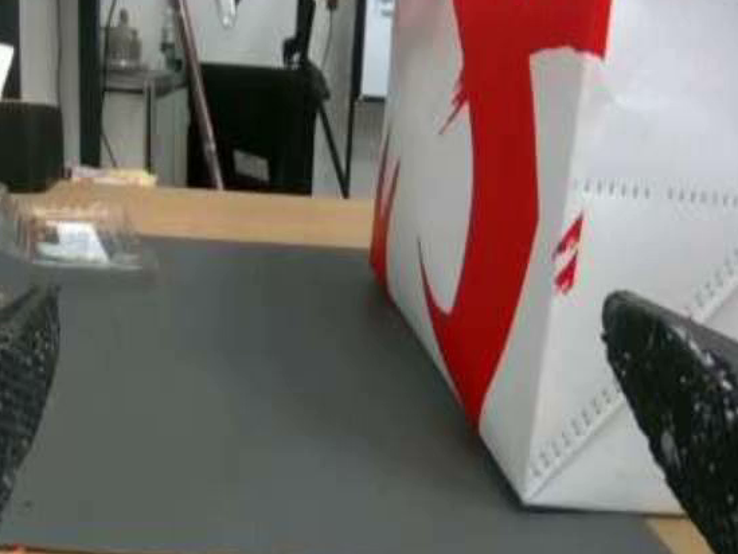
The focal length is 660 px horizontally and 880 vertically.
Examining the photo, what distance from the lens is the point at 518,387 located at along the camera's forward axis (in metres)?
0.262

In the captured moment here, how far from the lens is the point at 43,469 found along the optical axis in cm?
24.1

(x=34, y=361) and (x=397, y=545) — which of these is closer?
(x=34, y=361)

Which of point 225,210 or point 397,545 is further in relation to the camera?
point 225,210

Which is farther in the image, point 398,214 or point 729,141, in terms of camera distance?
point 398,214

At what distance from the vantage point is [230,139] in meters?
2.686

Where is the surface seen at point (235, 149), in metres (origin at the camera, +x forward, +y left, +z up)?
(2.691, 0.568, 0.402)

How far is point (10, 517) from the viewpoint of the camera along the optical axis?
214 millimetres

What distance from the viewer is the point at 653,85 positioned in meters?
0.240

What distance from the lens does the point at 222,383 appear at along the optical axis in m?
0.327

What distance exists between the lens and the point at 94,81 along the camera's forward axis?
1.352m

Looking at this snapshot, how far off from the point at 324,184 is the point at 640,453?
2.453 meters

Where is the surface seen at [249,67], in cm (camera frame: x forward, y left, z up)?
(261.7, 49.6, 64.3)

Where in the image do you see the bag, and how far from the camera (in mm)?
(648, 125), 241 mm

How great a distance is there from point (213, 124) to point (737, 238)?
2600mm

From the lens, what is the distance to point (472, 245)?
0.304 metres

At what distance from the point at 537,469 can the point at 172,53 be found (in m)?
2.612

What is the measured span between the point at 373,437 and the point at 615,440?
0.320 ft
